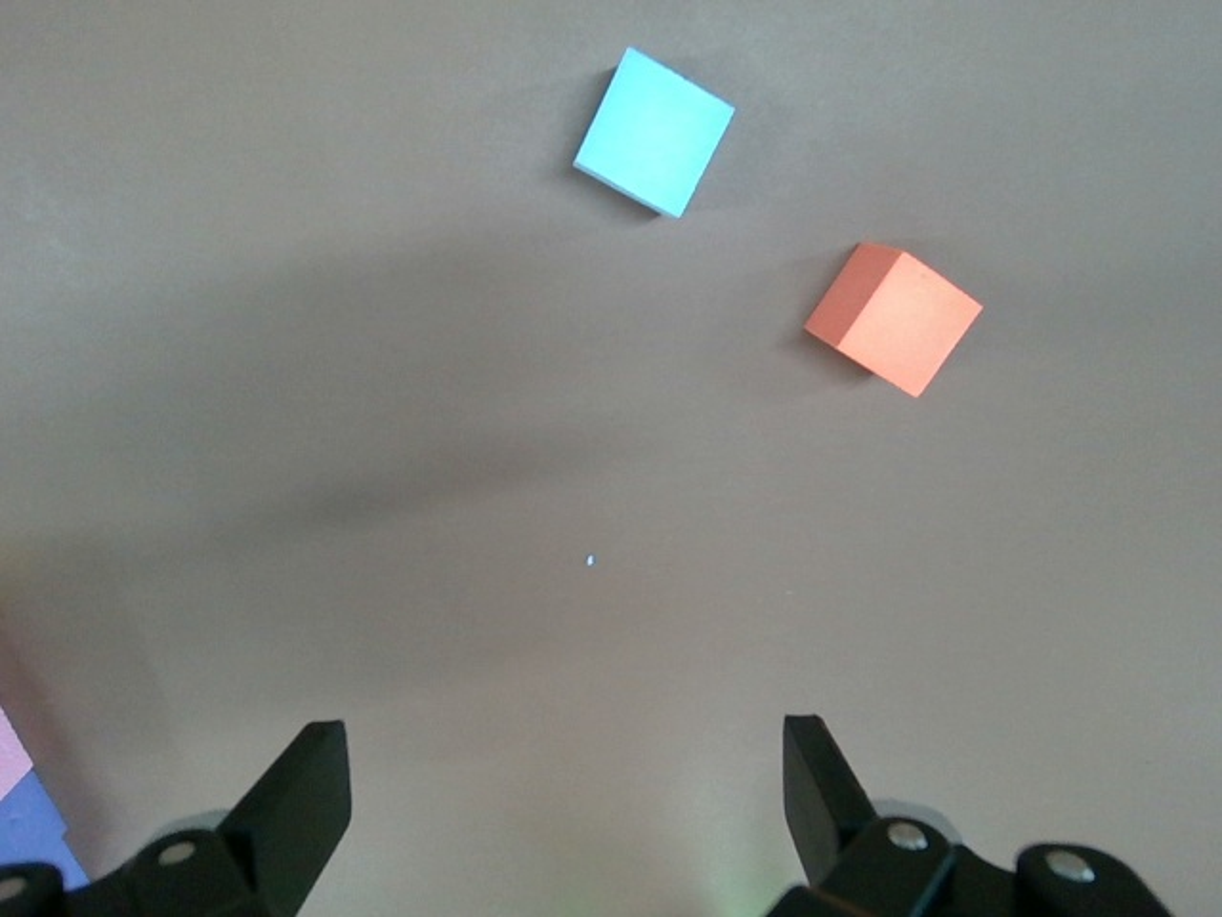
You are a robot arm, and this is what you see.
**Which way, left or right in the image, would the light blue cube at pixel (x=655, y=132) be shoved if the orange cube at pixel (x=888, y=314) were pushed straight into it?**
Left

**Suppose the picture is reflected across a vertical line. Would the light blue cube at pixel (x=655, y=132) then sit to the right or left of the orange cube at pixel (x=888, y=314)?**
Right

